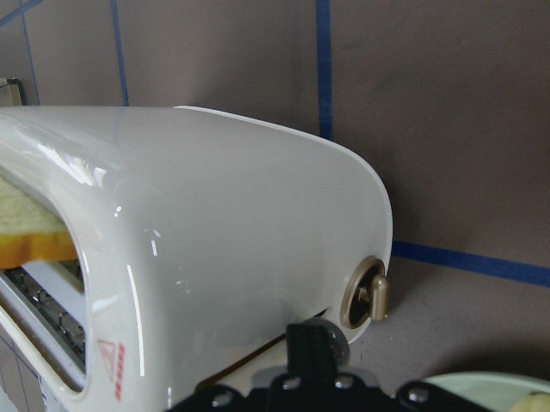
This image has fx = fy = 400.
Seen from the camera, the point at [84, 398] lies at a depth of sixteen centimetres.
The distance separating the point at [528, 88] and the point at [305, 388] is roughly sixteen centimetres.
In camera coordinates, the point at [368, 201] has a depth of twenty-one centimetres.
